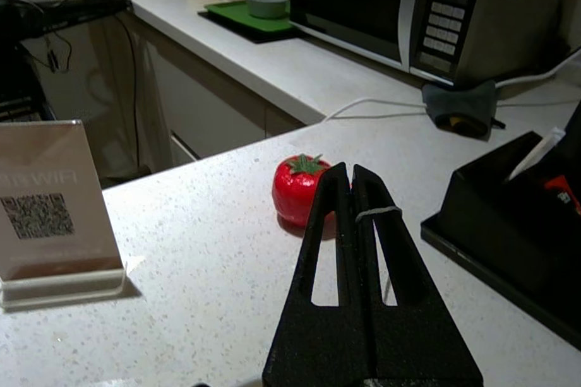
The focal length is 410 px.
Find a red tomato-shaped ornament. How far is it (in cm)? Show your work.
Pixel: (298, 172)
Edges: (282, 217), (308, 156)
Span in the image = √((308 − 282)² + (217 − 156)²) = 66 px
Physical span ≈ 7.2 cm
Depth = focal length × physical span / span in the image = 410 × 7.2 / 66 = 44.7 cm
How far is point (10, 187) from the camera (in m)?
0.30
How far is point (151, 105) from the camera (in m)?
1.41
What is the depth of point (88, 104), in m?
1.52
